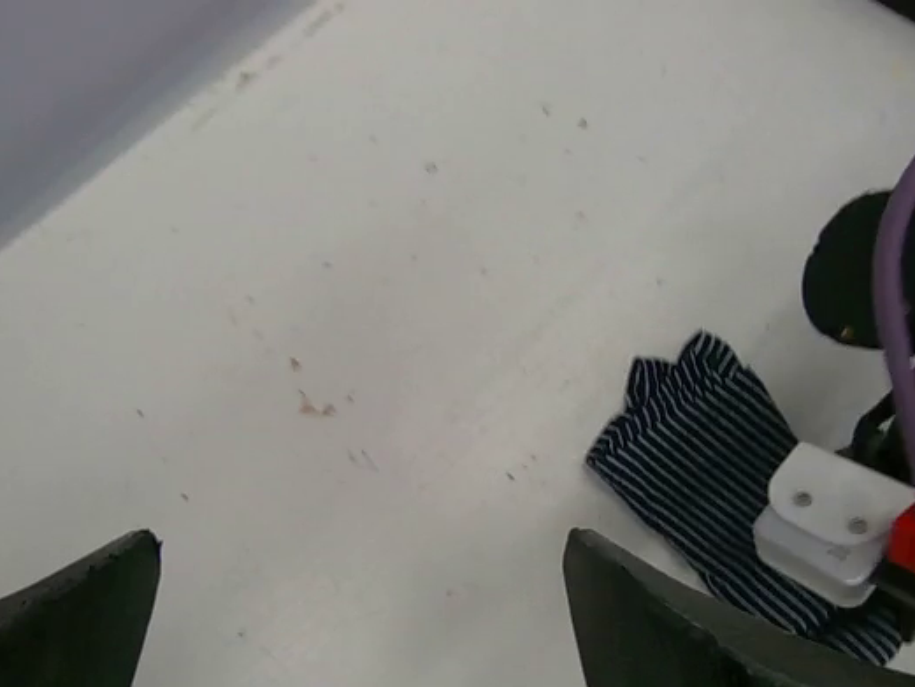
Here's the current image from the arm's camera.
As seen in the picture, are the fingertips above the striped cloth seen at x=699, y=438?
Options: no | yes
no
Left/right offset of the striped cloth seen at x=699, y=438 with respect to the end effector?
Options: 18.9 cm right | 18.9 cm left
18.9 cm right
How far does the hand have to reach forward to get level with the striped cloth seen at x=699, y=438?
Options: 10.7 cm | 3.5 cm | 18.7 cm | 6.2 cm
18.7 cm
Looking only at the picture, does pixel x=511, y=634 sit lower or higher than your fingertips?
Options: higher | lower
lower
